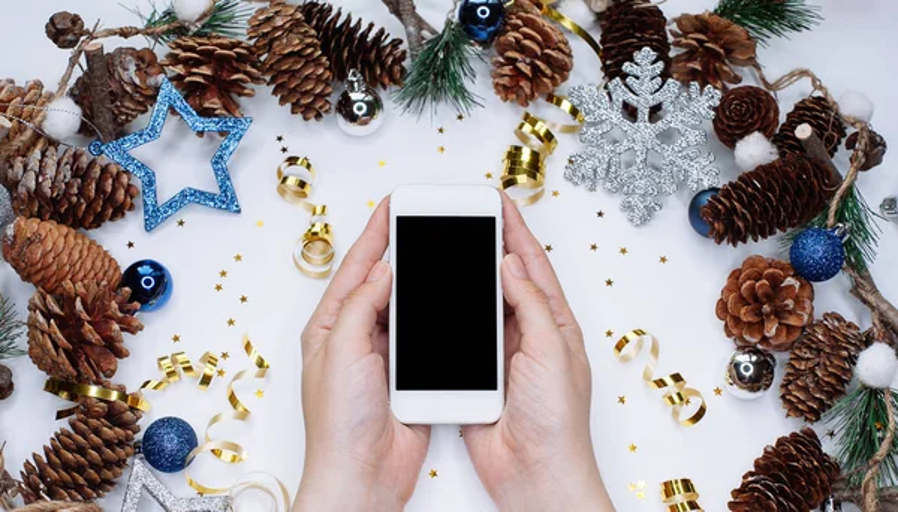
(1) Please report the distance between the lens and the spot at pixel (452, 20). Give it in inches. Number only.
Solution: 36.3
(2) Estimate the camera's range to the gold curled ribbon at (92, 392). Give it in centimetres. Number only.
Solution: 87.6
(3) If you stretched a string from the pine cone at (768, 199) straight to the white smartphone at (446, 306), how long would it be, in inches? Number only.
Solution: 7.9
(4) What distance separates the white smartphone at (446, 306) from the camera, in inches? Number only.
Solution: 34.1
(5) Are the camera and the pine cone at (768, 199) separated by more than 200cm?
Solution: no
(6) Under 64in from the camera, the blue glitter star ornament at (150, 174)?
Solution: yes
